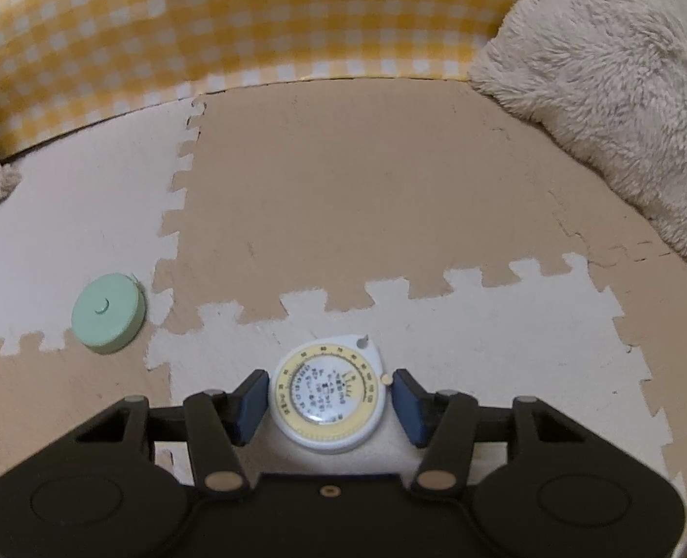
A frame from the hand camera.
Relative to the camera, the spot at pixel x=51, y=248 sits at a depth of 0.22 meters.
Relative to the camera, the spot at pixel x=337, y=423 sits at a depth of 0.13 meters.
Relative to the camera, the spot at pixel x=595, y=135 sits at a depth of 0.25 meters.
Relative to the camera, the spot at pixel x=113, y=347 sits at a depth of 0.17 meters.
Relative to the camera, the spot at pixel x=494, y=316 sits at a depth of 0.19 meters.
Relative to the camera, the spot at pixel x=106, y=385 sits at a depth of 0.16 meters.
